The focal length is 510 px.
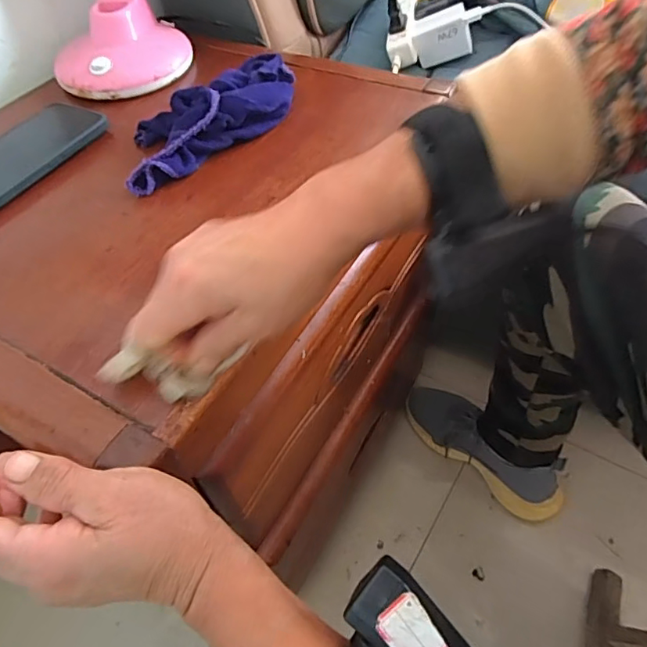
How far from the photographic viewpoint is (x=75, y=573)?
22.2 centimetres

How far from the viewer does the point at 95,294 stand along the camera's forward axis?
0.343 metres

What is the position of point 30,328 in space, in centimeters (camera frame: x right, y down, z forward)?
(-19.5, 0.4, 32.7)

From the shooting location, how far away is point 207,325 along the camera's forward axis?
0.267 meters

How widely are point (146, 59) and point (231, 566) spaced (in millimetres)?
497

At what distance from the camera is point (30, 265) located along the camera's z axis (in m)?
0.369

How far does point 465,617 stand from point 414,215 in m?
0.589

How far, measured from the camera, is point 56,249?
377mm

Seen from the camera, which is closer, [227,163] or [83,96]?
[227,163]

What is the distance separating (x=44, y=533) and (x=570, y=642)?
2.157ft

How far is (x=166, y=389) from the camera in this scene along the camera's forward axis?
0.279 m

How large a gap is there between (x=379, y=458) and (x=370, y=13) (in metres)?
0.627

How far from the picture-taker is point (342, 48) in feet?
2.136

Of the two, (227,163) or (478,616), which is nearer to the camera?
(227,163)

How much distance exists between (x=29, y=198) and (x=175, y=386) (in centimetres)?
25.8

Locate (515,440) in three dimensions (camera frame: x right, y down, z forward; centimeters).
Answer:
(23.2, 14.3, 63.1)

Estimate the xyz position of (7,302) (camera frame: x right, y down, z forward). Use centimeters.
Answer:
(-22.1, -1.5, 34.4)

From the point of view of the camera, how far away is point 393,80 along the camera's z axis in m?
0.501

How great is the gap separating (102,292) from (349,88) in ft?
1.040

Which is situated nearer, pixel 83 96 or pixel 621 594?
pixel 83 96

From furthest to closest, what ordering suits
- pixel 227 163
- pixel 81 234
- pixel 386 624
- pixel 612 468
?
pixel 612 468 > pixel 227 163 > pixel 81 234 > pixel 386 624

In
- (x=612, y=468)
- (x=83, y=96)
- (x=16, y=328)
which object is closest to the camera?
(x=16, y=328)

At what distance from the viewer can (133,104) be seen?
0.509m
